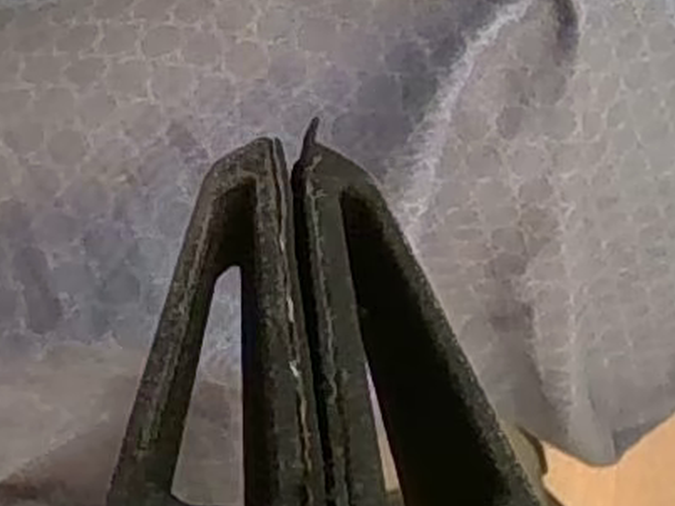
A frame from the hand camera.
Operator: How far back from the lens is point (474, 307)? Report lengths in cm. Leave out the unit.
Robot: 22.8
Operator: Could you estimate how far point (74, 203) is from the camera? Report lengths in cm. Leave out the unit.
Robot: 17.6
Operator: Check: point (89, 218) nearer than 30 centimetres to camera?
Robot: yes
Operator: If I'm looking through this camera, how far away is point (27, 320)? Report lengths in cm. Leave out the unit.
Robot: 17.8
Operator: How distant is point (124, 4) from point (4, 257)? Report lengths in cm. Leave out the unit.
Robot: 4.9
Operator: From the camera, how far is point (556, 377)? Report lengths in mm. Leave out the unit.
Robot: 256
